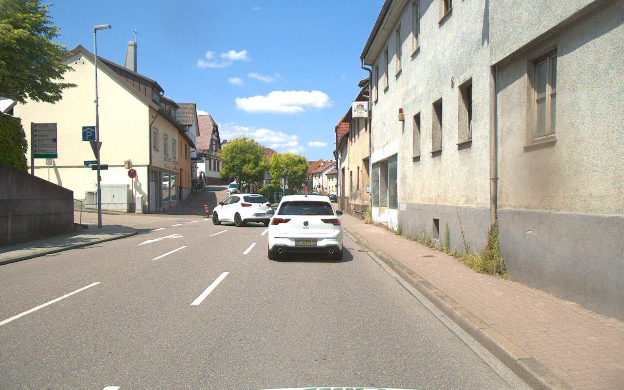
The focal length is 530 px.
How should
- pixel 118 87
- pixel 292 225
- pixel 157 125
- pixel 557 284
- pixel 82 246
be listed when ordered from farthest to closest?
pixel 157 125
pixel 118 87
pixel 82 246
pixel 292 225
pixel 557 284

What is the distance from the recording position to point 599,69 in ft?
19.6

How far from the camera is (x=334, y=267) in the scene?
1100 centimetres

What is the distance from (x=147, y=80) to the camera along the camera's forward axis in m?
36.9

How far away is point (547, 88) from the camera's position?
743cm

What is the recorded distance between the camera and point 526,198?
7.71 m

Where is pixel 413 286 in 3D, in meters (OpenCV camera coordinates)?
(1.69, 1.45, 8.78)

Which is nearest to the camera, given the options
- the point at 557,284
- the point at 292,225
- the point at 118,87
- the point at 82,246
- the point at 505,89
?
the point at 557,284

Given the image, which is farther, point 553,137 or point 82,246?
point 82,246

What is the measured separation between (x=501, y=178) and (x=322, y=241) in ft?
13.5

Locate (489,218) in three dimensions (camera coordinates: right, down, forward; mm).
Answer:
(3151, 396, 9337)

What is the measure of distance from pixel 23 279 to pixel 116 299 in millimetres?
3237

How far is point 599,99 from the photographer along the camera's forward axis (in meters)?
5.95

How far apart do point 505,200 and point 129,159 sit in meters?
31.4

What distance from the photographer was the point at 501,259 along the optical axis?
28.2 ft

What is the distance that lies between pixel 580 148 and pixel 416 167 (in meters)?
8.91

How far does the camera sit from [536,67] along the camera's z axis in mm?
7419

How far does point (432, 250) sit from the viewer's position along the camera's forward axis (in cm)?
1227

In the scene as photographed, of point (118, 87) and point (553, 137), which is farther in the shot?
point (118, 87)

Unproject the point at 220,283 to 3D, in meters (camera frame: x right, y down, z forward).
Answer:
(-1.50, 1.39, 8.70)

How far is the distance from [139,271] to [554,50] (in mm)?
7909

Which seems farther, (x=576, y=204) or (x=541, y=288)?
(x=541, y=288)

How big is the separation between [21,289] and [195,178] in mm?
60068
